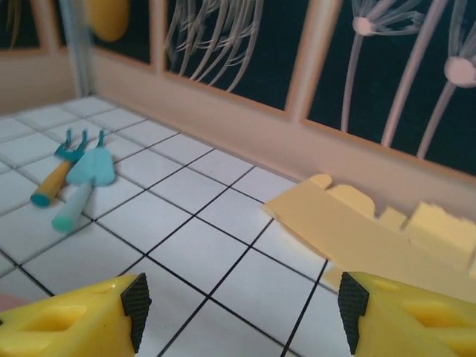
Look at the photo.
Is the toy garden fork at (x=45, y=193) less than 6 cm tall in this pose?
Yep

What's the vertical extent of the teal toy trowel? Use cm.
3.2

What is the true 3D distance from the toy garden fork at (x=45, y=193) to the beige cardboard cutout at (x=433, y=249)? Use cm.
58.4

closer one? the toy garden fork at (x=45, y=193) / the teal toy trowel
toy garden fork

